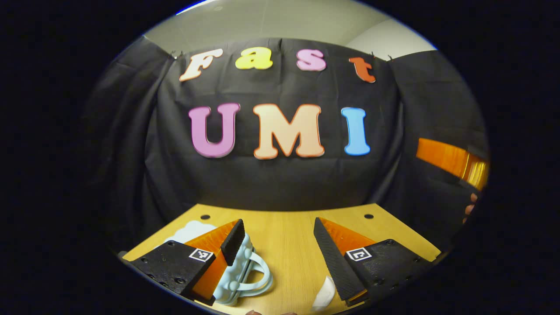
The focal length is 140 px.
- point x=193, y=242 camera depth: 81 mm
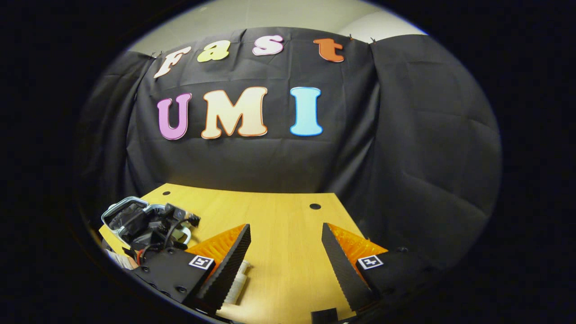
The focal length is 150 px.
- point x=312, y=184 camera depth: 837 mm
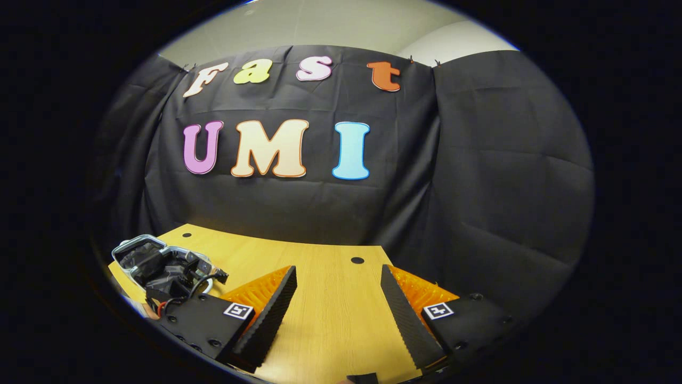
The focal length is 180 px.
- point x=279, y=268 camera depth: 551 mm
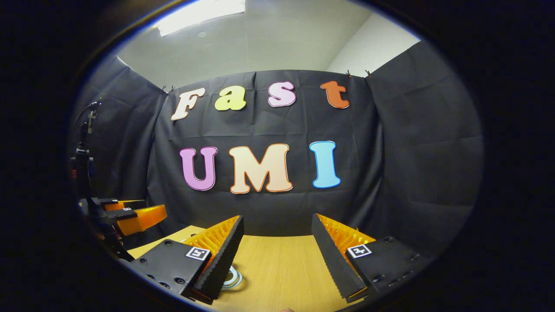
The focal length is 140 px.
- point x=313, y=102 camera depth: 919 mm
